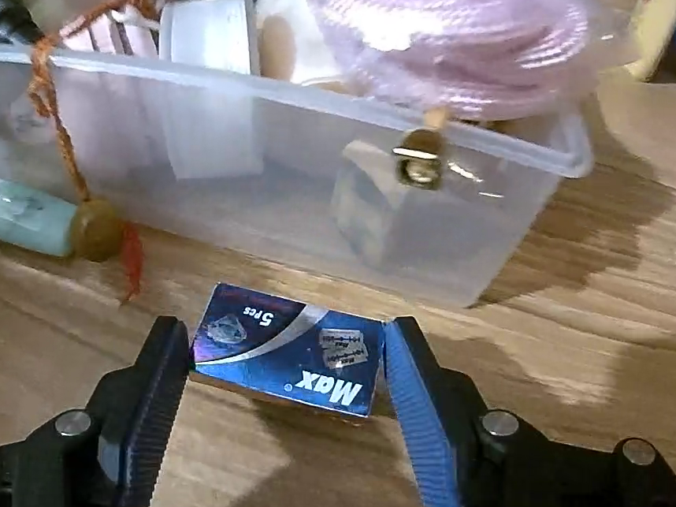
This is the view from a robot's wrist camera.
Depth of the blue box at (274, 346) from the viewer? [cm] Approx. 11.9 cm
